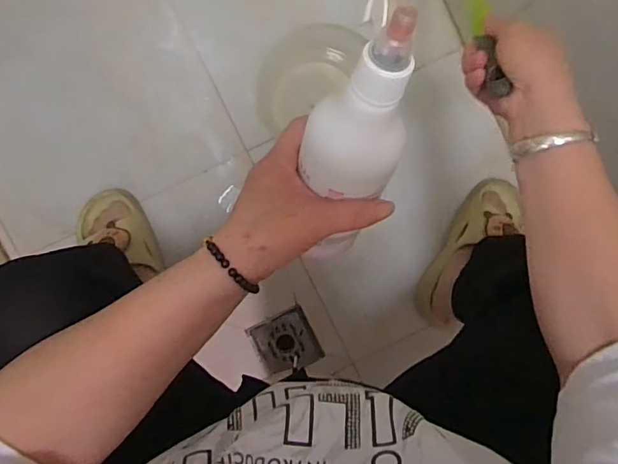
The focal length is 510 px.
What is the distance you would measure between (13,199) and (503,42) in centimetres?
73.2

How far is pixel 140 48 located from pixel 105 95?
94 millimetres

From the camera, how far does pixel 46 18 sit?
0.79 meters

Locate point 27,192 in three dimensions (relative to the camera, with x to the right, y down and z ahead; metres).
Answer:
(-0.440, -0.062, 0.796)

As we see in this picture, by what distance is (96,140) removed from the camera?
811 mm

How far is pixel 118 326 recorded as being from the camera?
33.1cm

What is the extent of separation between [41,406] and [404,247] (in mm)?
641

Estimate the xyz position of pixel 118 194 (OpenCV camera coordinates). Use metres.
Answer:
(-0.296, -0.058, 0.792)

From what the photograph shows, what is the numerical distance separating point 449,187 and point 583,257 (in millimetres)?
484

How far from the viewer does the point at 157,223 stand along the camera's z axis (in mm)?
809

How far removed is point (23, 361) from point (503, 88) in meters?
0.40

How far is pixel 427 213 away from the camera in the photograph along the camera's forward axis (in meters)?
0.85

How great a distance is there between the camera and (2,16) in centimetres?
78.2

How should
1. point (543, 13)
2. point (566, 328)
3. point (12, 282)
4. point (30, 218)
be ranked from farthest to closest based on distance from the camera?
point (30, 218), point (543, 13), point (12, 282), point (566, 328)

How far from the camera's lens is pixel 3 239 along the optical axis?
78.7cm

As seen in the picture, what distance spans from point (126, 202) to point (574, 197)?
0.64 meters

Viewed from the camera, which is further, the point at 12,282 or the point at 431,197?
the point at 431,197

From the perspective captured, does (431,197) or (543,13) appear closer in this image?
(543,13)

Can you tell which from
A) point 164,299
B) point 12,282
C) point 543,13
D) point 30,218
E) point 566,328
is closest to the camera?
point 164,299

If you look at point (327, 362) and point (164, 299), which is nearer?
point (164, 299)

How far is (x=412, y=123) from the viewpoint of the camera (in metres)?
0.83

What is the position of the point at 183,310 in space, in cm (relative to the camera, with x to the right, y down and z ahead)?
(-8.0, 5.0, 32.4)

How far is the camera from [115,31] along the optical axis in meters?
0.80
